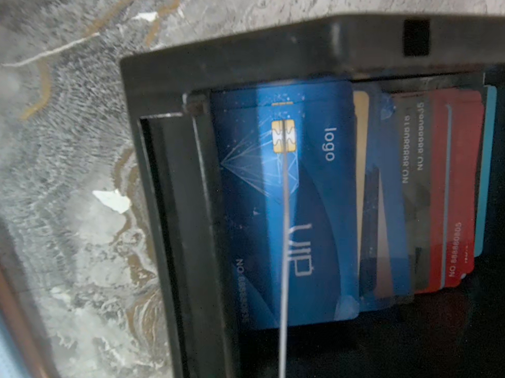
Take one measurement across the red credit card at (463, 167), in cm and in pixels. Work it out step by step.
Real span ≈ 9.0 cm
Opposite edges: (456, 286), (469, 90)
Span in the image = √((469 − 456)² + (286 − 90)²) = 196 px
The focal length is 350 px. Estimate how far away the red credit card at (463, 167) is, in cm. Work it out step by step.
Distance = focal length × real span / span in the image = 350 × 9.0 / 196 = 16.1 cm
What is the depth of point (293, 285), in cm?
14.0
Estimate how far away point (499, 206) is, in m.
0.18
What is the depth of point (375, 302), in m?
0.16
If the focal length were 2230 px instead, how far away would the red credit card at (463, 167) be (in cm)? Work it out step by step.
Distance = focal length × real span / span in the image = 2230 × 9.0 / 196 = 102.4 cm
